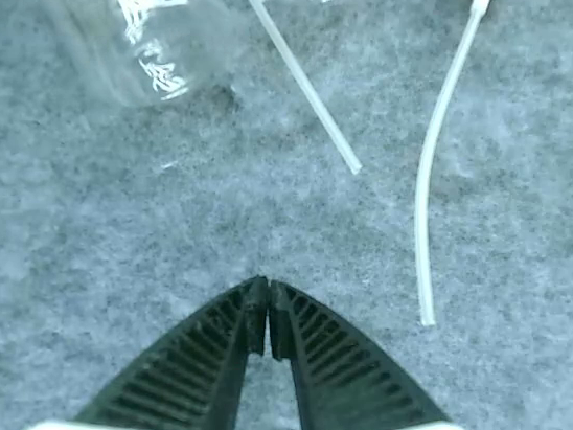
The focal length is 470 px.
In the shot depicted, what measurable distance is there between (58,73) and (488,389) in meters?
0.156

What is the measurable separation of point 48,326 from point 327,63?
11.2cm

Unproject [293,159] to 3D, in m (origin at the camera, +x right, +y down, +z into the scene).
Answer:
(0.002, -0.017, 0.140)

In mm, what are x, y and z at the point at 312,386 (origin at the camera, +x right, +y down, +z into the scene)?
(5, 31, 87)

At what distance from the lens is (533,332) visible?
13.2 cm

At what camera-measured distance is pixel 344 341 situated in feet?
0.325

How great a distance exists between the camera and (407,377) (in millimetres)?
90

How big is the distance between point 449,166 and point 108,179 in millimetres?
101

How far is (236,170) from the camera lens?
5.53 inches

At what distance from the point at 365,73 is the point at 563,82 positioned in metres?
0.060

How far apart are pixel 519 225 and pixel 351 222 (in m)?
0.049

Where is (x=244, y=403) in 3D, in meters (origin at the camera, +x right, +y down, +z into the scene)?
(-0.012, 0.052, 0.132)

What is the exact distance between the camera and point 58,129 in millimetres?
144

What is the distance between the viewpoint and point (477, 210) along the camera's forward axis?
13.6 centimetres

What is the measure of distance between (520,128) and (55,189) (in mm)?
139

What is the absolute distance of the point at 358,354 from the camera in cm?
9.6

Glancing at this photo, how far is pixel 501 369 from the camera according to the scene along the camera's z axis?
0.428 ft

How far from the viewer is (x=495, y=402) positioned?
129 millimetres
